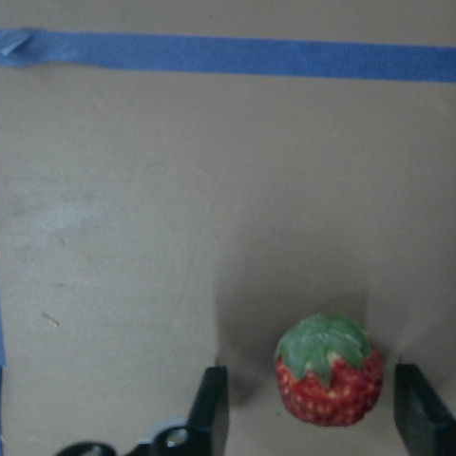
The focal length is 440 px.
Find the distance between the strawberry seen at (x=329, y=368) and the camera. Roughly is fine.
12 cm
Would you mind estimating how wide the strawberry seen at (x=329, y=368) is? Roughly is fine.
3 cm
